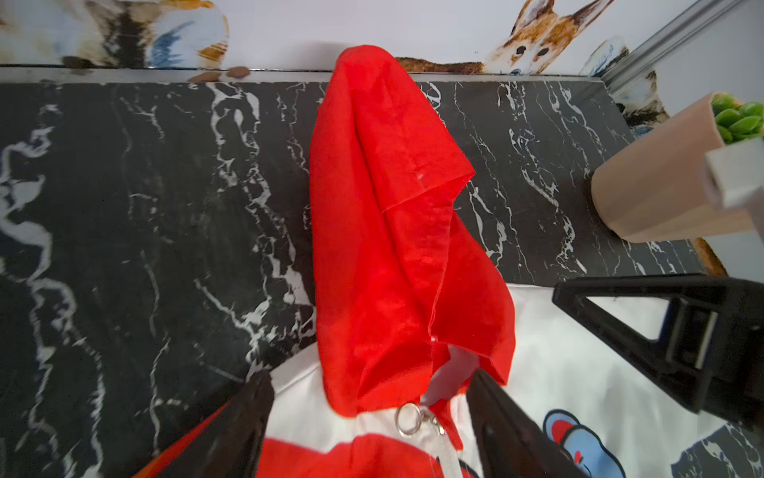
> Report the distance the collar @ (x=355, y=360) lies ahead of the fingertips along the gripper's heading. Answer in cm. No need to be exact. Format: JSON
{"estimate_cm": 6}
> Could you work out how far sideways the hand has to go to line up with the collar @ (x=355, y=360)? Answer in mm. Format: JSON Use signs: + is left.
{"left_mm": 13}
